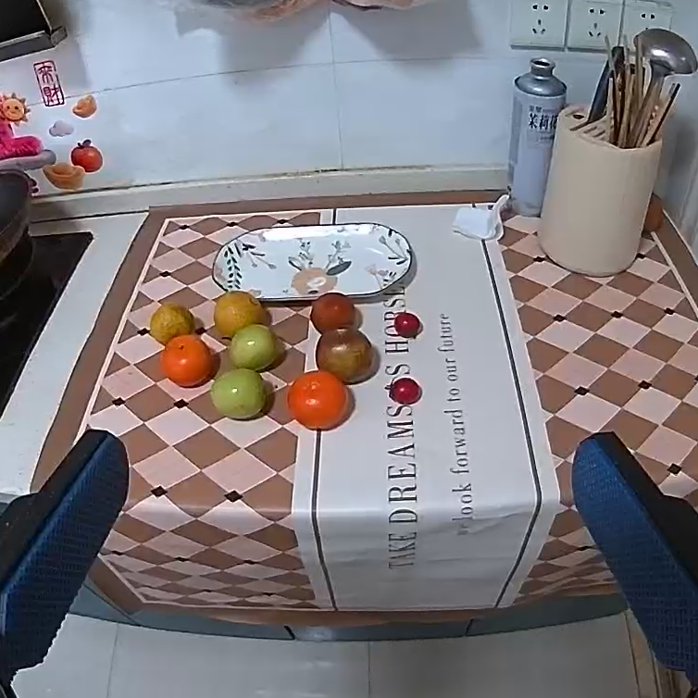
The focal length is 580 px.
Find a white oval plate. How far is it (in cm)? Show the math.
Pixel: (287, 263)
Edge pixels: (213, 266), (412, 259)
Size in the image = √((412 - 213)² + (266 - 259)²) = 199 px
Real size ≈ 28.3 cm
Depth = focal length × real size / size in the image = 580 × 28.3 / 199 = 82.5 cm
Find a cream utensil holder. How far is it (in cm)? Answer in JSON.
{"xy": [601, 188], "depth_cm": 68.1}
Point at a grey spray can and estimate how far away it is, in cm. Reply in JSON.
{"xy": [539, 96], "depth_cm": 76.1}
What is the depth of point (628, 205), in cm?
68.8
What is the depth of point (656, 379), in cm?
62.1
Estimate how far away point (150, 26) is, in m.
0.78
